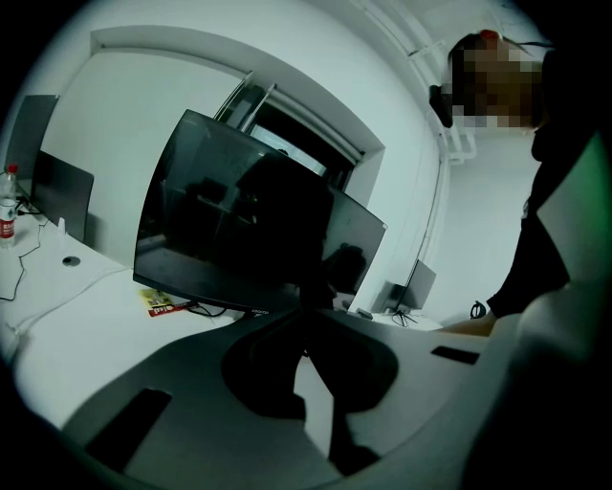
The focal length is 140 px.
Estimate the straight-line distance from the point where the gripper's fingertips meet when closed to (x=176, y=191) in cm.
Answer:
29.1

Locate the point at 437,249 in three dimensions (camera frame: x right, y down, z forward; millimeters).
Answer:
(1537, 111, 1314)

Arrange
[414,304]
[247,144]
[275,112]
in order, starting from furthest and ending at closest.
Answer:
[414,304], [275,112], [247,144]

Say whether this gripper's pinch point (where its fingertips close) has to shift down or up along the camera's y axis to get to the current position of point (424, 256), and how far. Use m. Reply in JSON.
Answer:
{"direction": "down", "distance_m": 0.124}

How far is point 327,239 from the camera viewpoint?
359 mm

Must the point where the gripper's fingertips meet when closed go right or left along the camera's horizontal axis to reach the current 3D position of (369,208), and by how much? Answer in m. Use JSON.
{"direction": "right", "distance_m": 0.353}

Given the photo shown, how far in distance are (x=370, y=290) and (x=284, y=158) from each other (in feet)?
3.282

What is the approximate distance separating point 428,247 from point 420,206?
452 mm

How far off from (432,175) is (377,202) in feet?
3.768

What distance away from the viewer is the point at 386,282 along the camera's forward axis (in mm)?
1044

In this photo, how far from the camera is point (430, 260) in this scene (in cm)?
127.7

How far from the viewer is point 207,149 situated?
0.684 ft

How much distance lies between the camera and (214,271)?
0.261 meters

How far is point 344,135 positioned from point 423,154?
35.65 inches

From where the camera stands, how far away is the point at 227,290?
28.0cm

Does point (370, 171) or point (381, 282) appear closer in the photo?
point (370, 171)

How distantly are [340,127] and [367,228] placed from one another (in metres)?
0.708

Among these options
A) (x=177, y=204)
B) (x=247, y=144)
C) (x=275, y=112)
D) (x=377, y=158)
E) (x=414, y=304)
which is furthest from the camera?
(x=414, y=304)

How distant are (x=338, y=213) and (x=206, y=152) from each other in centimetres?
31.9

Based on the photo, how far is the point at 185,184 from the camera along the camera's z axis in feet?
0.674

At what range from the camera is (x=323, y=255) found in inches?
14.35

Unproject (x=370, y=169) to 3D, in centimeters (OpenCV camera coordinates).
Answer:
(40.8, -43.2, 79.3)

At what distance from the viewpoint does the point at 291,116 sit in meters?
0.650

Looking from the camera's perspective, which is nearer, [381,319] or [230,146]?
[230,146]

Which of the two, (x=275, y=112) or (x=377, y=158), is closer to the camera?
(x=275, y=112)

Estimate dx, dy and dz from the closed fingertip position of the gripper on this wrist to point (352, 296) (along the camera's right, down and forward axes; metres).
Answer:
(0.154, 0.138, 0.345)

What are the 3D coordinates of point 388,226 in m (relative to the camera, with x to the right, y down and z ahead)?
(0.564, -0.090, 0.881)
